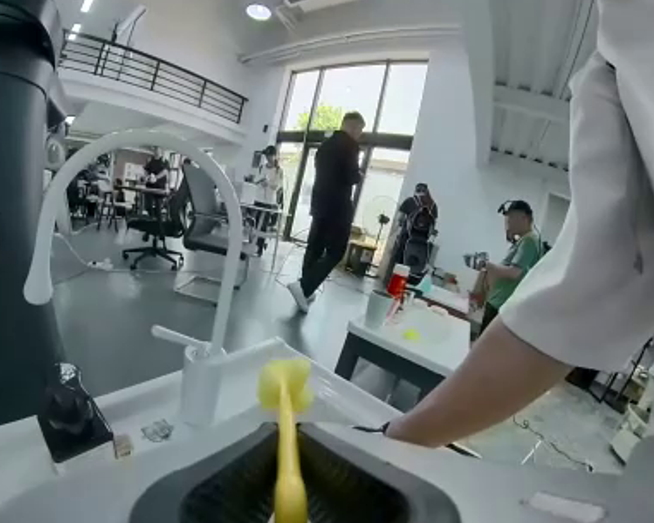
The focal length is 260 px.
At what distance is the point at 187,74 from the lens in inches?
173.13

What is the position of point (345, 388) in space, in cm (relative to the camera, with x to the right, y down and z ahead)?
(4.2, 24.2, 46.4)

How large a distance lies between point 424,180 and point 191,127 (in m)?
4.838

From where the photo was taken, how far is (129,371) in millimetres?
912

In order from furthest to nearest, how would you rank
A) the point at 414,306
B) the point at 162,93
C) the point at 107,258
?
the point at 162,93
the point at 107,258
the point at 414,306

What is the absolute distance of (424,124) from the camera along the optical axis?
424.6 cm

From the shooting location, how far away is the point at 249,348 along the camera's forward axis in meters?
0.480

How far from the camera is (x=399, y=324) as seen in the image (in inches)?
38.36

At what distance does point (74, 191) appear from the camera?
9.787 ft

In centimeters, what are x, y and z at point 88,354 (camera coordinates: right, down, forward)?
(-115.9, 43.2, 89.0)

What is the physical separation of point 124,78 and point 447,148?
19.160 ft

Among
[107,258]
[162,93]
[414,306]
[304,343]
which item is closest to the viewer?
[414,306]

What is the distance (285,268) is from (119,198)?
308.6 cm

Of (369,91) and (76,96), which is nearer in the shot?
(76,96)

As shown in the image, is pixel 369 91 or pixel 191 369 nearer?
pixel 191 369

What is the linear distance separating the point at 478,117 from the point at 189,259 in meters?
3.597

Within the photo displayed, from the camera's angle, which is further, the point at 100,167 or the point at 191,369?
the point at 100,167

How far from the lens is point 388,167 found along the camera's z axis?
482.3 centimetres

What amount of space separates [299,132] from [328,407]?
19.845 ft

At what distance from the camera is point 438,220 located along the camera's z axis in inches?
167.76

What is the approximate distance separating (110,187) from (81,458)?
473.5 centimetres

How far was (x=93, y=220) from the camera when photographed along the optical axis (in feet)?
10.754

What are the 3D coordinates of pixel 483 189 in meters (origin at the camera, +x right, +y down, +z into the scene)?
(2.497, -1.178, 3.933)
